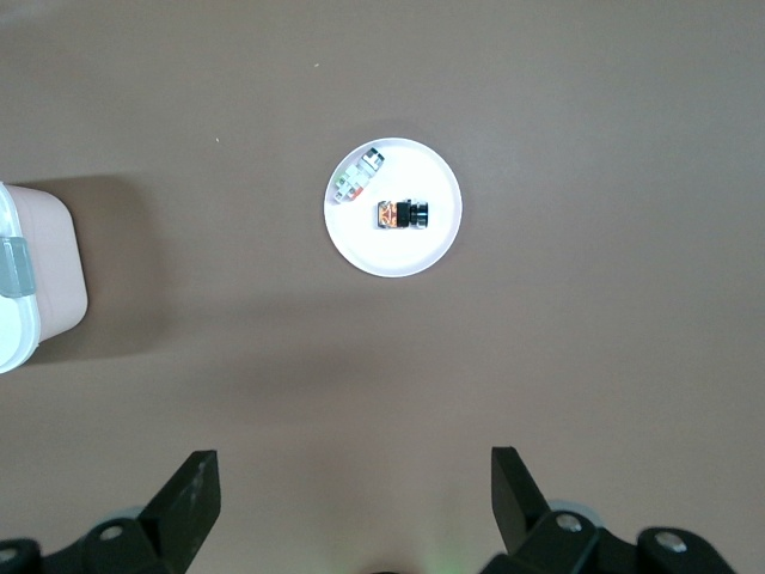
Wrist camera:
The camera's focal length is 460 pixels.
1. How wide must the gripper open to fit around the pink plate near x=393, y=257 in cm? Just the number.
18.5
2. Measure how far the green-and-silver component near x=357, y=176 and the orange switch near x=402, y=215 are from each other. (Unit: cm) Just the number.
7.8
